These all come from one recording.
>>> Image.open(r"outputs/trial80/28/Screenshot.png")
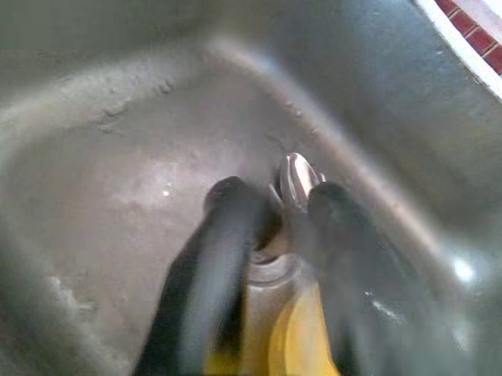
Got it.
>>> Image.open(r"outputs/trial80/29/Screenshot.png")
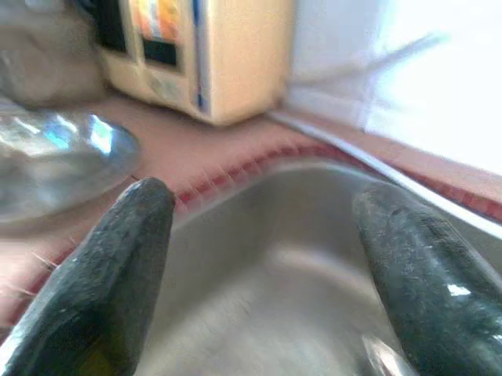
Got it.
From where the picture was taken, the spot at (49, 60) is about 37.4 cm away.
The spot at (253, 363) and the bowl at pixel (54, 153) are 27.3 cm apart.
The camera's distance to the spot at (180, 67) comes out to 33.0 cm.
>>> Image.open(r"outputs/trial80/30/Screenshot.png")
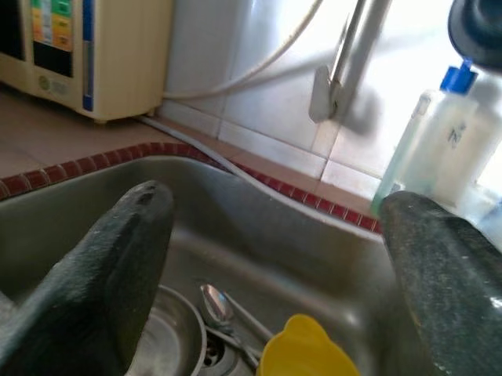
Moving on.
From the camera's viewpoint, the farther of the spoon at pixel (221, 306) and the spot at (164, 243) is the spoon at pixel (221, 306).
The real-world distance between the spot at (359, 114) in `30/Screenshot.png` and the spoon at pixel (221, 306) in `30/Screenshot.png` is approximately 32.9 cm.
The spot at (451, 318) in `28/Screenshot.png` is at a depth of 28.0 cm.
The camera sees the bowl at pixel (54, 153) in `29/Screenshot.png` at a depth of 29.5 cm.
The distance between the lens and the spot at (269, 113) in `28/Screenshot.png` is 32.4 cm.
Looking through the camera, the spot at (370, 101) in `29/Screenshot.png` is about 37.9 cm away.
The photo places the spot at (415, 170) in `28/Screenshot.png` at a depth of 28.7 cm.
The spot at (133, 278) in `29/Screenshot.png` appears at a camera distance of 6.4 cm.
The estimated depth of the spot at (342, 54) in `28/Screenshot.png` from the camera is 27.5 cm.
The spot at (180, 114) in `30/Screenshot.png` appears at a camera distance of 56.2 cm.
